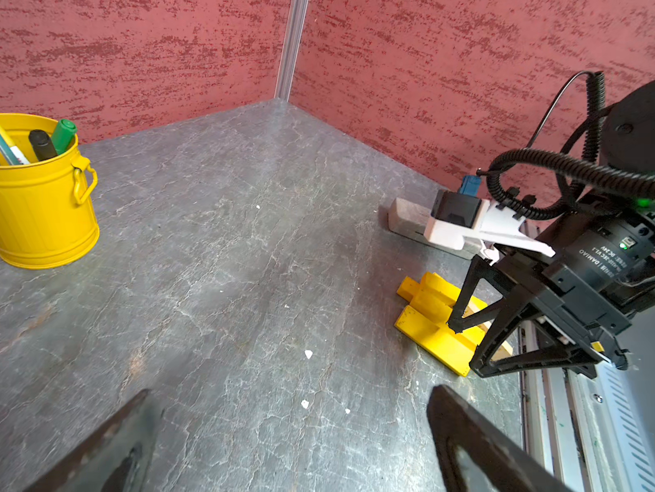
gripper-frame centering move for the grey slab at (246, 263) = left 6.5cm; down 10.3cm
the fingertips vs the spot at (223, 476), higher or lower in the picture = higher
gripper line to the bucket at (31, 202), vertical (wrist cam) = up 0.7cm
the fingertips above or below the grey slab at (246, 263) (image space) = below
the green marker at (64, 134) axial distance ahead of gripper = 21.2cm
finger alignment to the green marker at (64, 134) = left 21.7cm; up 5.7cm
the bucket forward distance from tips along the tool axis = 17.4cm
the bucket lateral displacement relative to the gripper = left 23.6cm
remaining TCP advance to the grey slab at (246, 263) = 25.8cm
